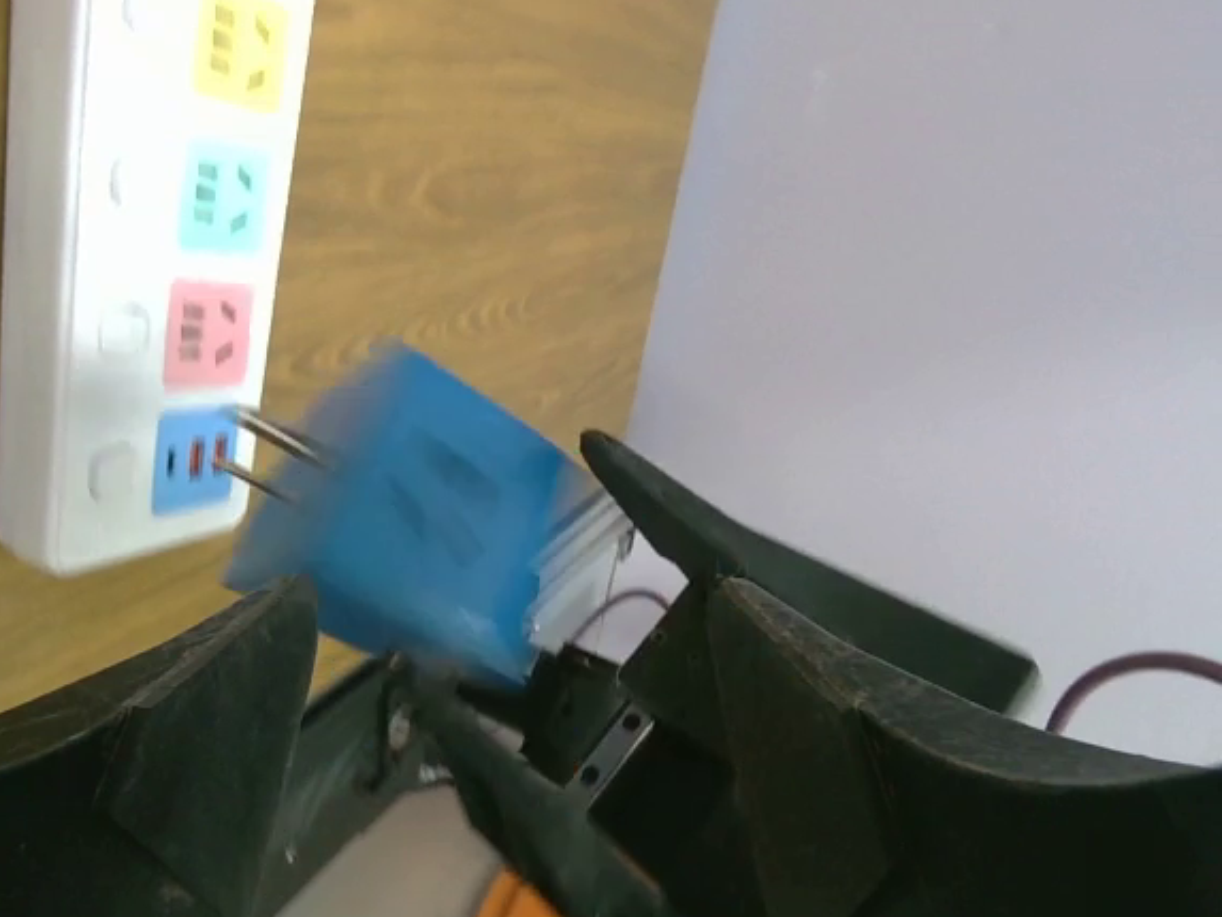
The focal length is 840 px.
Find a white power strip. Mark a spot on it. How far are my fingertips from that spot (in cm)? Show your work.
Where the fingertips would meet: at (512, 591), depth ≈ 14.9 cm
White power strip: at (152, 84), depth ≈ 21.8 cm
Forward = object depth − fingertip depth = 21.8 − 14.9 = 6.9 cm
Right of the fingertips ≈ -9.8 cm
Down from the fingertips ≈ -12.6 cm
Total distance = √(forward² + right² + down²) = √(6.9² + (-9.8)² + (-12.6)²) = 17.4 cm
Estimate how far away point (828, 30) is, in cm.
64.3
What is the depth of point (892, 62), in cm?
63.2
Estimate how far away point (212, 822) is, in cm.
10.5
